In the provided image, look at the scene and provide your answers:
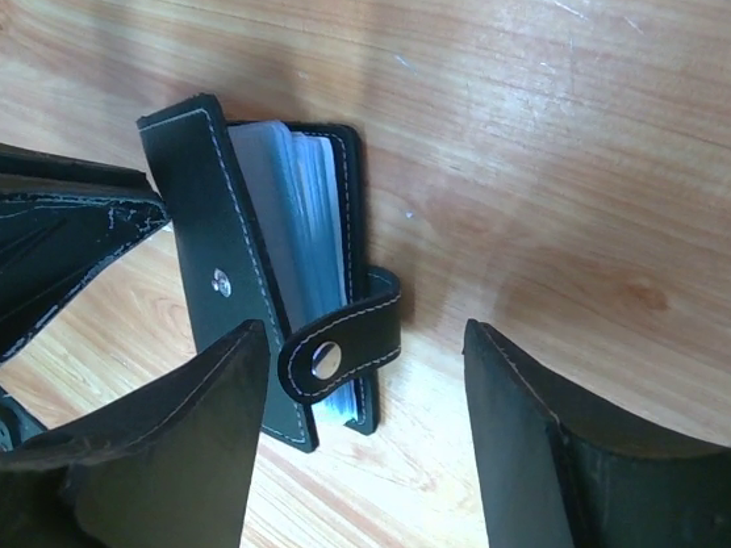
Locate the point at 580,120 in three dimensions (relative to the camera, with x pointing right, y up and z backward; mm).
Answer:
(47, 34, -122)

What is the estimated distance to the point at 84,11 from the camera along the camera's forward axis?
0.205 metres

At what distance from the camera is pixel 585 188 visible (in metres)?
0.127

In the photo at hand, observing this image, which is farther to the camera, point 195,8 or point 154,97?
point 154,97

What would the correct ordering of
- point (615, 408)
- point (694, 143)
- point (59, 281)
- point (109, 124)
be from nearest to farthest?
point (615, 408)
point (694, 143)
point (59, 281)
point (109, 124)

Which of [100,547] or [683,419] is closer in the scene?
[100,547]

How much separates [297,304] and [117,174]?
3.21 inches

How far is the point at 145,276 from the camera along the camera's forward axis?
0.247 metres

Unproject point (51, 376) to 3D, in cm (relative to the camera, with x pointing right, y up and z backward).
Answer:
(-19.6, -6.4, -35.1)

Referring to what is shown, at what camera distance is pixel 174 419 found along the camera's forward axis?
8.3 centimetres

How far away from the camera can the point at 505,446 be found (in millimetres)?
101

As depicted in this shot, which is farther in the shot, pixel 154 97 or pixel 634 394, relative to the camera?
pixel 154 97

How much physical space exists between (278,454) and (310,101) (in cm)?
14.7

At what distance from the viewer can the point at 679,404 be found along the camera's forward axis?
0.132 m

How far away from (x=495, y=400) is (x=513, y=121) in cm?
6.4

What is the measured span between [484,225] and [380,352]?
46 millimetres

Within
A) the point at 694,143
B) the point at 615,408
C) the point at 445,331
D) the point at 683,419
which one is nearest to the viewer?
the point at 615,408

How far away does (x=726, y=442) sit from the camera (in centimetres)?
13.0

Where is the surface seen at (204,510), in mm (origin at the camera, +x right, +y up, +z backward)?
(-27, -39, -93)

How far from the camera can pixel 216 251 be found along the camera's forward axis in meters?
0.173

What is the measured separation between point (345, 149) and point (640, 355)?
0.092m

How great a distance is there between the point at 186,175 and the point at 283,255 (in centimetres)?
3.8

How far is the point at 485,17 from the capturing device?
12.6cm
